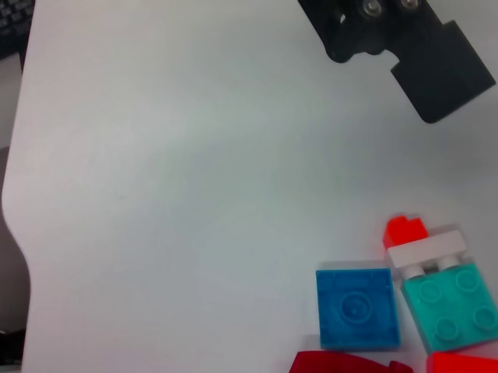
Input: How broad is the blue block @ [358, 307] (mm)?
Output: The width of the blue block @ [358, 307] is 31 millimetres.
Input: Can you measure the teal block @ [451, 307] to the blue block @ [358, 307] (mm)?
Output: From the teal block @ [451, 307] to the blue block @ [358, 307] it is 37 millimetres.
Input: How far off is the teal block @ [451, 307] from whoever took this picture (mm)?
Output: The photo places the teal block @ [451, 307] at a depth of 194 millimetres.
